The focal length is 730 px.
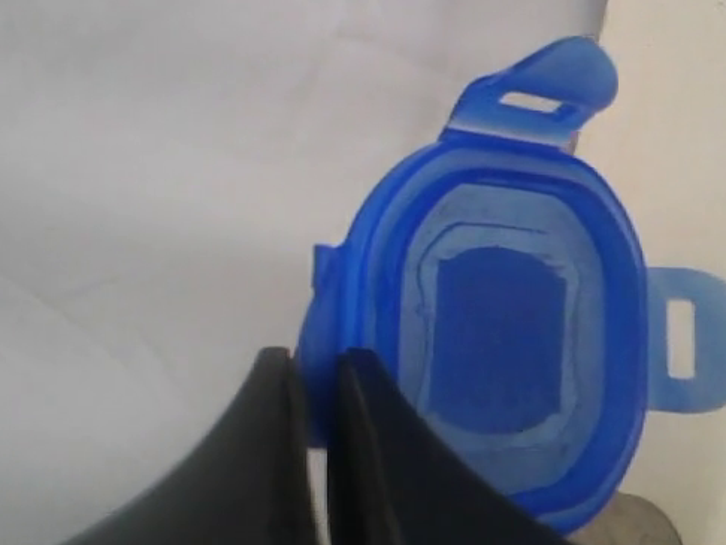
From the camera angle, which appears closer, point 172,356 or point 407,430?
point 407,430

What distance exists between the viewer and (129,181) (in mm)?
409

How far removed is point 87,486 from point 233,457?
37.6 cm

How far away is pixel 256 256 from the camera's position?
0.438 meters

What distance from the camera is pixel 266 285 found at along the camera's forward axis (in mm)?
442

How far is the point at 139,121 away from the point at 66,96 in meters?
0.040

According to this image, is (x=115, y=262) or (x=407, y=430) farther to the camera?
(x=115, y=262)

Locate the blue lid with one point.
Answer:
(513, 320)

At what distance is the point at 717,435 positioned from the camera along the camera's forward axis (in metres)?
0.374

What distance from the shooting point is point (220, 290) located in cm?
43.2

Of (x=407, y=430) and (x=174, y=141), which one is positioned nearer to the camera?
(x=407, y=430)

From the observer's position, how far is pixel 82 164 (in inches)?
15.72

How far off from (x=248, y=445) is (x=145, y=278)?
348mm

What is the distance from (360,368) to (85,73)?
1.122 feet

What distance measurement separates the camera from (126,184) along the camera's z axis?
0.408m

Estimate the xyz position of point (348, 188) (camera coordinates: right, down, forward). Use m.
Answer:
(-0.009, -0.052, 0.453)

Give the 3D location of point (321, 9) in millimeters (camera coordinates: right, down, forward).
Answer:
(-25, -158, 437)

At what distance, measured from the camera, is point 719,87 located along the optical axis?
0.405 metres
